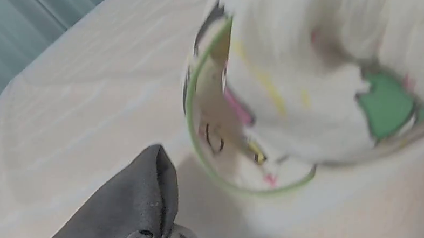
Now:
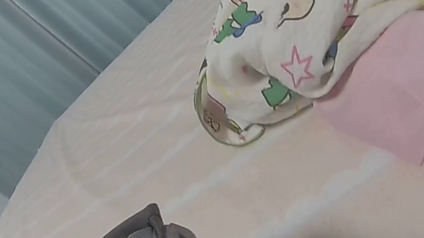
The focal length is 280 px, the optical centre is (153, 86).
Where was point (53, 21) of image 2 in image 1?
out of view
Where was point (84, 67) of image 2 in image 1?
[51, 23]
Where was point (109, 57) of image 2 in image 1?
[79, 14]
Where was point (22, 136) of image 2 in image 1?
out of view
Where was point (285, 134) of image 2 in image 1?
[365, 193]
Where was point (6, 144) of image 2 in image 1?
out of view
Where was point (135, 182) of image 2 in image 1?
[70, 196]
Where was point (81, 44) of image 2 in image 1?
out of view
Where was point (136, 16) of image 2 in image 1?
out of view
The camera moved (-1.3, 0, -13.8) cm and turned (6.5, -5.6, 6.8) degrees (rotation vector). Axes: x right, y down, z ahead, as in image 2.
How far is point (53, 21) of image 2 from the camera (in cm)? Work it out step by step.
Match in image 1: out of view, so can't triangulate
Depth by eye ≈ 156.7 cm
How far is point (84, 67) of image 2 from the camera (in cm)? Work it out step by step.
Match in image 1: (51, 23)
Lens distortion: too large to triangulate
Depth by eye ≈ 168.9 cm
